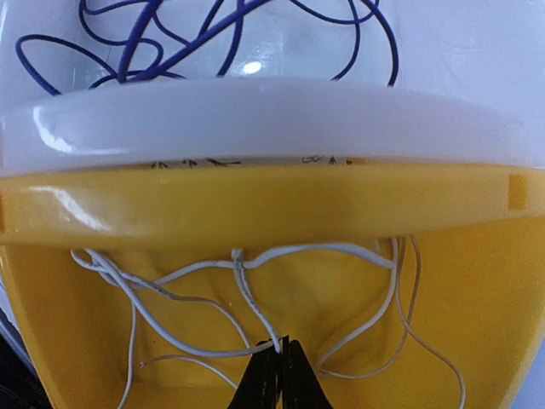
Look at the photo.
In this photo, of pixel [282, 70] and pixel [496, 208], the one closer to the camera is pixel [496, 208].
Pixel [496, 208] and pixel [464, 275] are 5.3 cm apart.
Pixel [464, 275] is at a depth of 8.1 cm.
